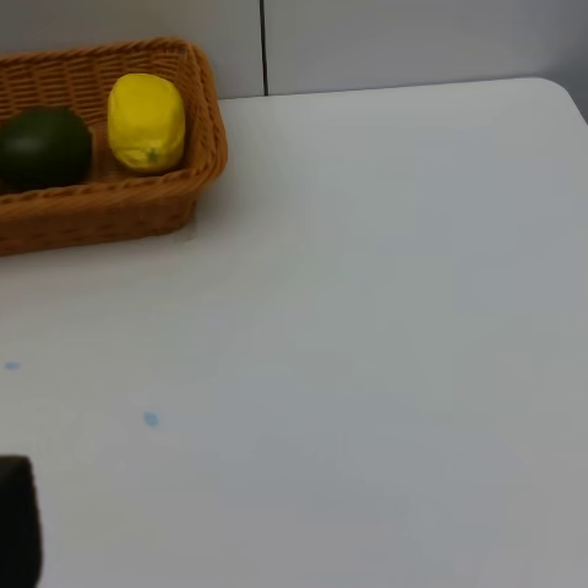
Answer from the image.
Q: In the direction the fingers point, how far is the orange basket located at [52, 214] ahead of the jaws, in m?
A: 0.371 meters.
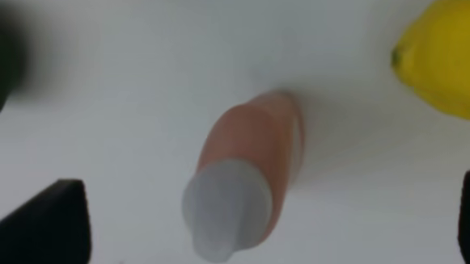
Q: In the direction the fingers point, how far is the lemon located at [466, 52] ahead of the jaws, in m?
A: 0.094 meters.
